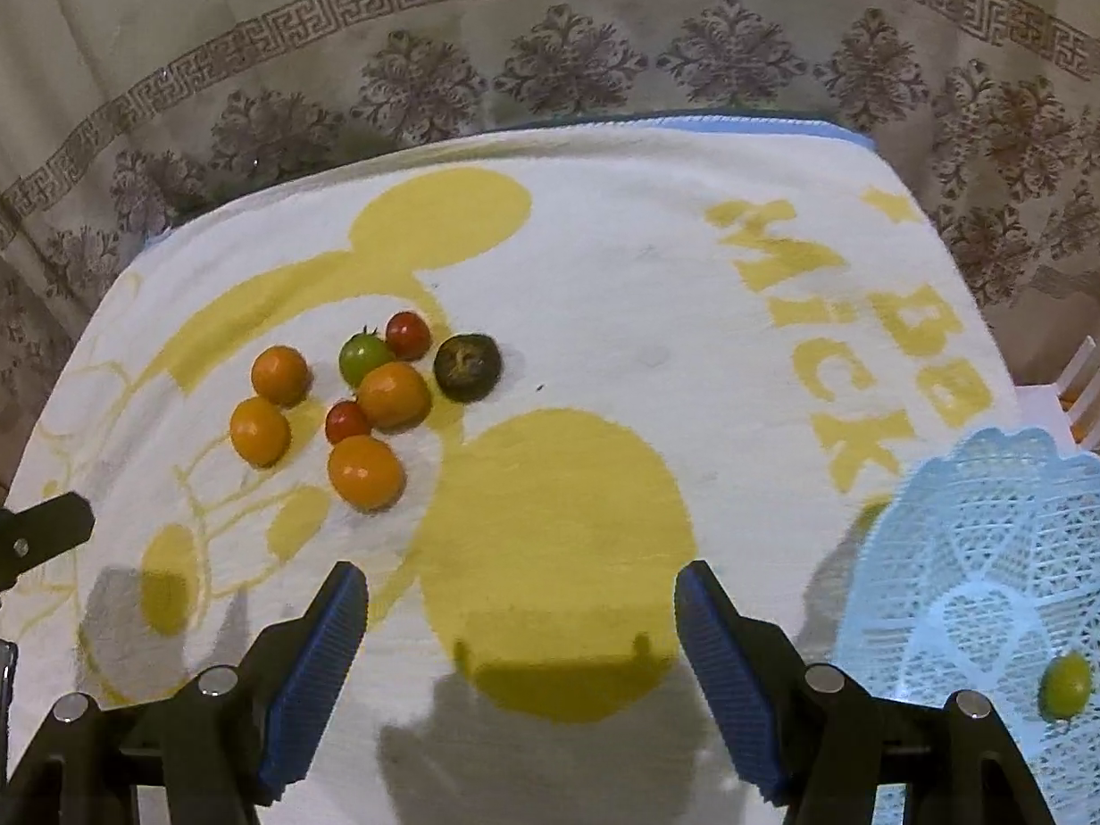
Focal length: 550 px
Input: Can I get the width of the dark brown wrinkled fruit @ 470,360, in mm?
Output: 38 millimetres
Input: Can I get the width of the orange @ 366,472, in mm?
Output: 36 millimetres
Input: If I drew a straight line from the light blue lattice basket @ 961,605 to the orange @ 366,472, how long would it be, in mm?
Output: 302 millimetres
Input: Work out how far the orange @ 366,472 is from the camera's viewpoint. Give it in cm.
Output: 27.1 centimetres
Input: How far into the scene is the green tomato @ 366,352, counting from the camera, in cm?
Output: 31.2 centimetres
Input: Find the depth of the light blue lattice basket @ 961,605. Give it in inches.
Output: 7.2 inches
